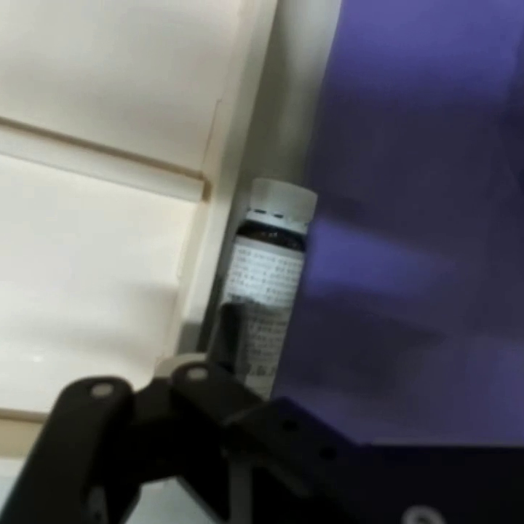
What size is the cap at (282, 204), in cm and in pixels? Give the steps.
Physical span ~ 2.1 cm
Opposite edges: (250, 196), (313, 213)
Span in pixels = sqrt((313 - 250)**2 + (213 - 196)**2) = 65 px
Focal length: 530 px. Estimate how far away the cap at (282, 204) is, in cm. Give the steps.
Depth = focal length * physical span / span in pixels = 530 * 2.1 / 65 = 17.1 cm
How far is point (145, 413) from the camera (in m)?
0.11
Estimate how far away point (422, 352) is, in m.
0.21
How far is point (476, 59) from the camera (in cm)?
20.2
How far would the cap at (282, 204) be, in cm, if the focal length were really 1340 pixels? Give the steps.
Depth = focal length * physical span / span in pixels = 1340 * 2.1 / 65 = 43.3 cm
